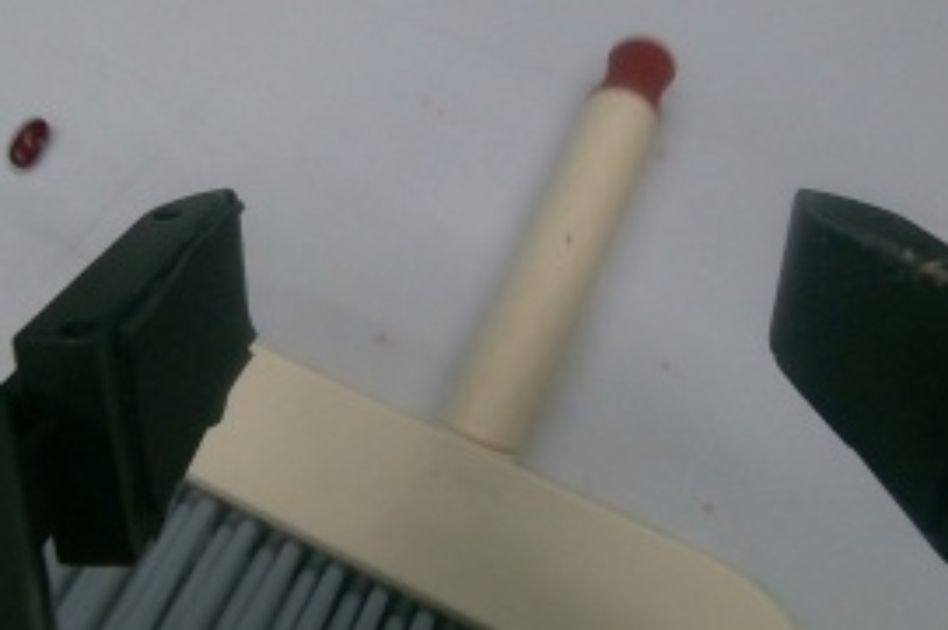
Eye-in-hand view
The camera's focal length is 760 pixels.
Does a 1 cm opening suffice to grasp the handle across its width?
No
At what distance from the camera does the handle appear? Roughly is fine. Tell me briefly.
Estimated at 20 cm.
